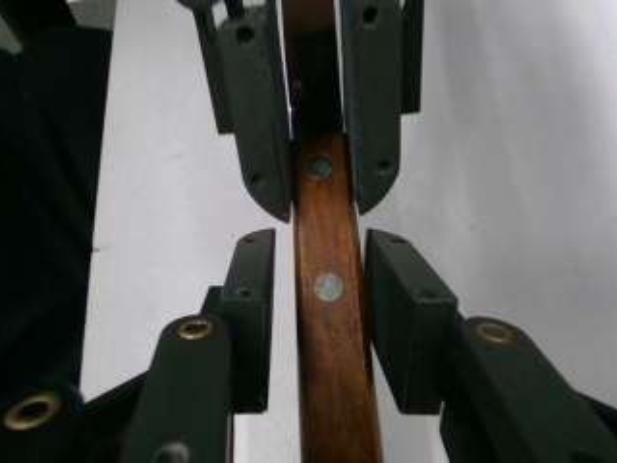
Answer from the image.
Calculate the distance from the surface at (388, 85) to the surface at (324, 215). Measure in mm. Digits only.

26

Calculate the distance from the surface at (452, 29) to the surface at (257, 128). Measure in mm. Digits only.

123

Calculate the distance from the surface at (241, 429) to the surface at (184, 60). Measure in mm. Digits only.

142

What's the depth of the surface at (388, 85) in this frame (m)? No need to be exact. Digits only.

0.07

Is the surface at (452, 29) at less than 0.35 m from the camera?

yes

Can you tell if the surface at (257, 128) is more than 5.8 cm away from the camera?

yes

